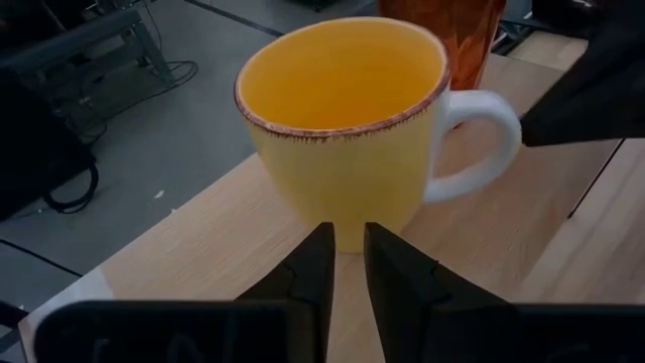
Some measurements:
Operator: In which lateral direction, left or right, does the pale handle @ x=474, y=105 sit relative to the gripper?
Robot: right
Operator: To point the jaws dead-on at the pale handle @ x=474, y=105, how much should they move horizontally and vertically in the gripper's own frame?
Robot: right 45 millimeters, then up 42 millimeters
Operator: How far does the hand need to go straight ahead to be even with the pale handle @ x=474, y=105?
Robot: ~27 millimeters
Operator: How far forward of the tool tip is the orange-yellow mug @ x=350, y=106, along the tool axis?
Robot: ~72 millimeters
